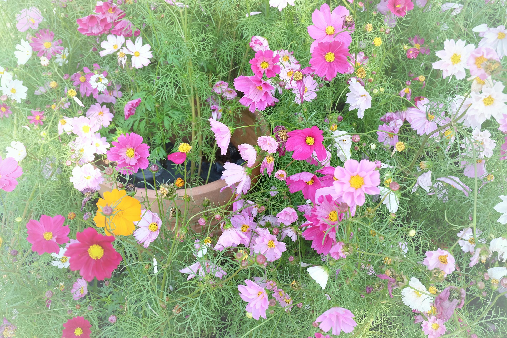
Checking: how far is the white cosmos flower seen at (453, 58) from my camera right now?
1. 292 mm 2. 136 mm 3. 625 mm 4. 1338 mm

3

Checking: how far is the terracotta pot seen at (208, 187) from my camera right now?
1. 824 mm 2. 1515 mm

1

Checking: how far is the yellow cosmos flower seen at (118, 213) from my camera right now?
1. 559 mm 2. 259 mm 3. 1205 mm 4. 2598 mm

1

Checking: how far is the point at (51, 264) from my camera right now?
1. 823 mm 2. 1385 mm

1

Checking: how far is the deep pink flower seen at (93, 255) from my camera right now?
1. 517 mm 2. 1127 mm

1

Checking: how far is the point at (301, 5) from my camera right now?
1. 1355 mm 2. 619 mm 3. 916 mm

3

